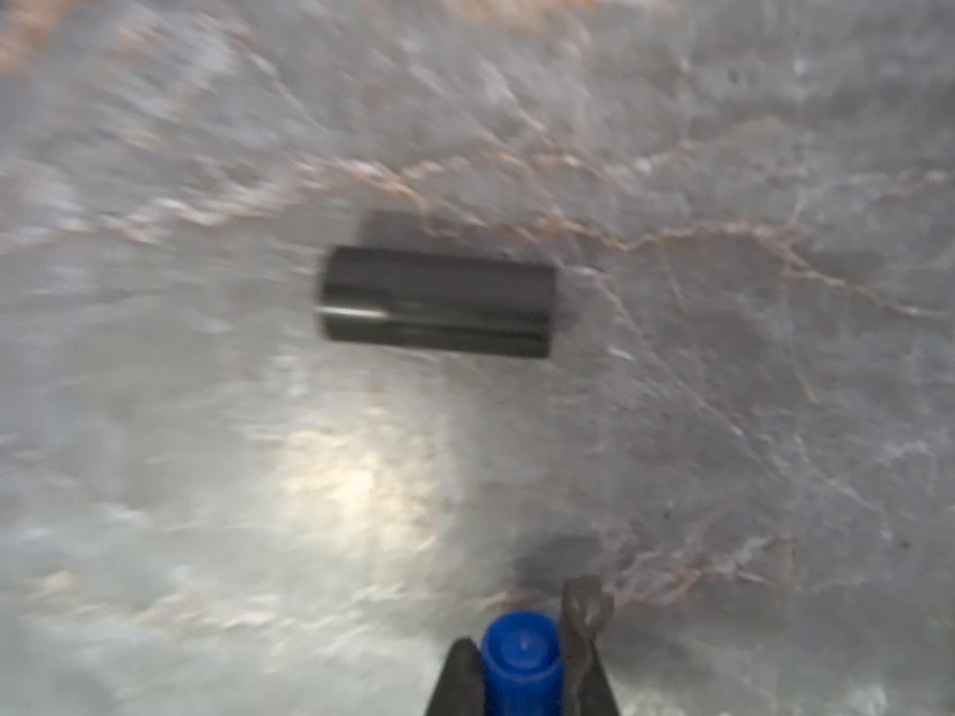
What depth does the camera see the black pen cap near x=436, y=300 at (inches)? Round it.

3 in

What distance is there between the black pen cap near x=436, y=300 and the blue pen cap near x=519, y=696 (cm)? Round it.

5 cm

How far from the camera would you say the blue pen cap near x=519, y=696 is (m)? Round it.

0.08 m

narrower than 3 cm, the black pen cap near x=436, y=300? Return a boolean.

True

